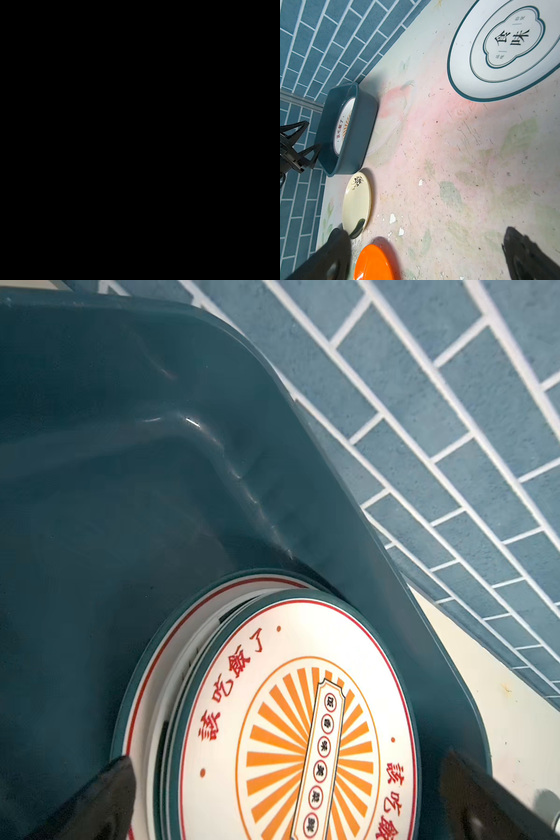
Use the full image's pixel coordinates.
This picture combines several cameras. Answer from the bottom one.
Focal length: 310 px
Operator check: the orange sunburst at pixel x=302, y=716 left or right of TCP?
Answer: Right.
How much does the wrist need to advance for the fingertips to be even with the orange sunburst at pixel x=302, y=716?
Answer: 7.9 cm.
